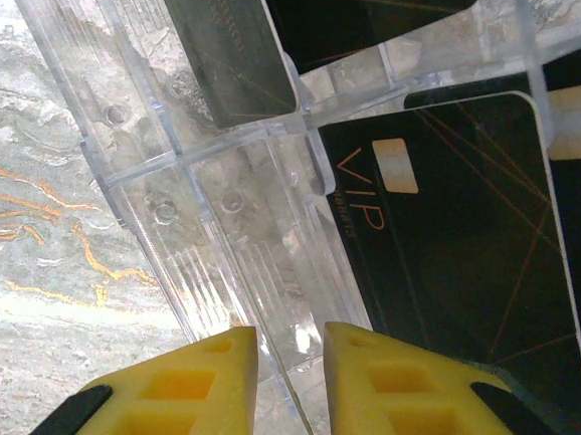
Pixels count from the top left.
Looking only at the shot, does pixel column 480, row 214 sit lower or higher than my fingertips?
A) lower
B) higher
B) higher
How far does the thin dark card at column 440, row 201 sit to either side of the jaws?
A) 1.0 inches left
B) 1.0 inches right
B) 1.0 inches right
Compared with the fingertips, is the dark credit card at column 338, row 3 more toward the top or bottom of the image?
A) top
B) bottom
A) top
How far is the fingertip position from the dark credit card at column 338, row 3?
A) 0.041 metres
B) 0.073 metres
B) 0.073 metres
